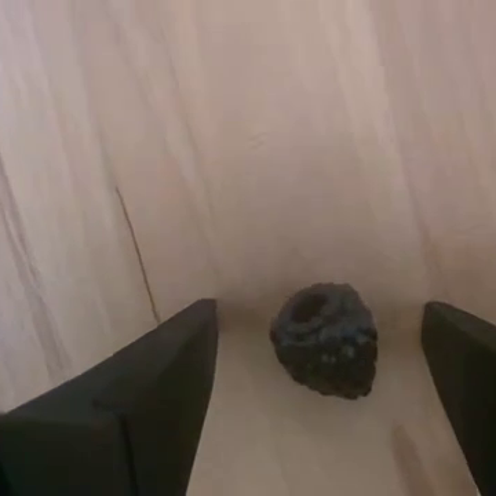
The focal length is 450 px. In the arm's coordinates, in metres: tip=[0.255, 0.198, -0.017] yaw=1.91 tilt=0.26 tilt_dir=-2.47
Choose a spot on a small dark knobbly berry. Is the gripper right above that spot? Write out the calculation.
Small dark knobbly berry: at (323, 339)
Where the gripper would land: (331, 320)
Error right in the image: about -0.002 m
Error up in the image: about 0.002 m
Image right, in the arm's axes = (cos(yaw), sin(yaw)) = (cos(1.91), sin(1.91)) = (-0.333, 0.943)
Image up, in the arm's axes = (-sin(yaw), cos(yaw)) = (-0.943, -0.333)
Move = error right * image right + error up * image up = -0.002 * (-0.333, 0.943) + 0.002 * (-0.943, -0.333) = (-0.001, -0.003) m
Goal = tip + move = (0.255, 0.198) + (-0.001, -0.003) = (0.254, 0.195) m
Distance to move = sqrt((-0.001)^2 + (-0.003)^2) = 0.003 m
Lined up (within 0.02 m)? 0.003 < 0.02, so yes
